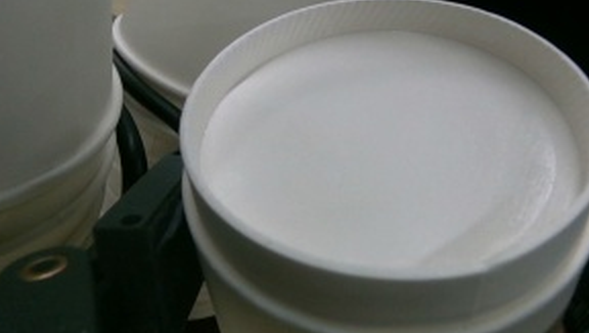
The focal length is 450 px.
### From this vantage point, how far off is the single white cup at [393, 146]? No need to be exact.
0.08 m.

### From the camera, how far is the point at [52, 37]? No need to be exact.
0.08 m.

